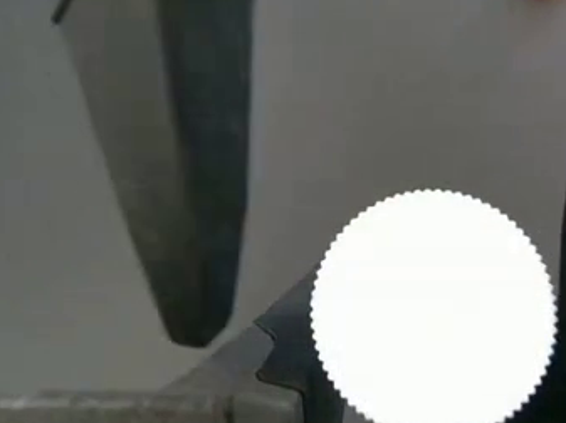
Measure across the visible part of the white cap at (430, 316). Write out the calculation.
Actual size ≈ 2.7 cm
Edge pixels: (311, 316), (555, 316)
Size in the image = 555 − 311 = 244 px
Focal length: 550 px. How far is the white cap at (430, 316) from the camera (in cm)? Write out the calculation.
Depth = focal length × actual size ÷ size in the image = 550 × 2.7 ÷ 244 = 6.1 cm
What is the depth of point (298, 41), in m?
0.29
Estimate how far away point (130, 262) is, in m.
0.23
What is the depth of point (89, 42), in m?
0.06
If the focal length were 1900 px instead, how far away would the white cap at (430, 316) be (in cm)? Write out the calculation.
Depth = focal length × actual size ÷ size in the image = 1900 × 2.7 ÷ 244 = 21.0 cm
